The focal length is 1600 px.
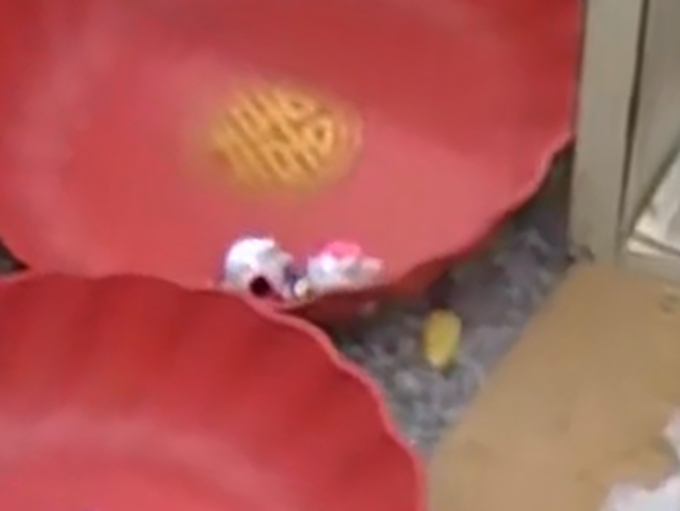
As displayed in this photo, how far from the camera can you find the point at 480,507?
19.49 inches

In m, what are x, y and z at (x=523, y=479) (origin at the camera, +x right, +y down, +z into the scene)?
(0.058, 0.071, 0.504)

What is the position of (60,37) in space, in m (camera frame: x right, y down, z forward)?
(-0.116, -0.090, 0.659)

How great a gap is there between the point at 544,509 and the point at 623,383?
6.2 cm

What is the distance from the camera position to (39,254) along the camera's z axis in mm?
578

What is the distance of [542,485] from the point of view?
502 millimetres

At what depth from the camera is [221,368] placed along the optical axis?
515 millimetres

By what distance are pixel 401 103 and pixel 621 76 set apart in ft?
0.423

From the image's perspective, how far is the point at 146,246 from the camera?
59.8 cm

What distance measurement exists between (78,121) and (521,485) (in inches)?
9.71

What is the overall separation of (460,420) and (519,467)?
0.102 ft

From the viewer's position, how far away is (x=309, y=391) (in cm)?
49.5

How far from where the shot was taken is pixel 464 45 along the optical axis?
63.8 centimetres

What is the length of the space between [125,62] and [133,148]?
0.047m

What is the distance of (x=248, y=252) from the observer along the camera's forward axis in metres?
0.570

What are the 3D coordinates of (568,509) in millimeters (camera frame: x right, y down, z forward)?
(71, 79, 496)

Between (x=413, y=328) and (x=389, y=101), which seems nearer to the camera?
(x=413, y=328)

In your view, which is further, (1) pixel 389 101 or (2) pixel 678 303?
(1) pixel 389 101

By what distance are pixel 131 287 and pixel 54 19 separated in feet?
0.584

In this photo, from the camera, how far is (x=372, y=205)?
2.023 ft
